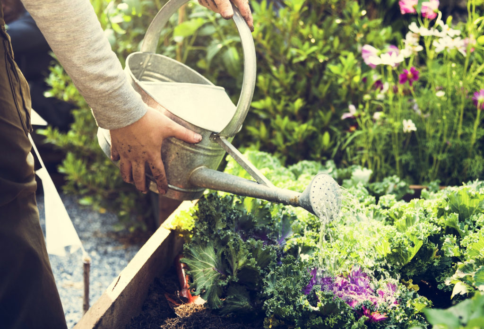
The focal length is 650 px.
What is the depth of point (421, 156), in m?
1.856
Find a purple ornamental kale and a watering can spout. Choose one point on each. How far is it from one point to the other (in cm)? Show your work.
Purple ornamental kale: pixel (356, 291), depth ≈ 126.2 cm
Watering can spout: pixel (306, 200), depth ≈ 116.4 cm
Gap in the image plane ≈ 21.3 cm
Depth gap = 126.2 - 116.4 = 9.8 cm
Total distance = √(gap in the image plane² + depth gap²) = √(21.3² + 9.8²) = 23.4 cm
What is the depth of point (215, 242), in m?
1.366
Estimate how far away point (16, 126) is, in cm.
111.7
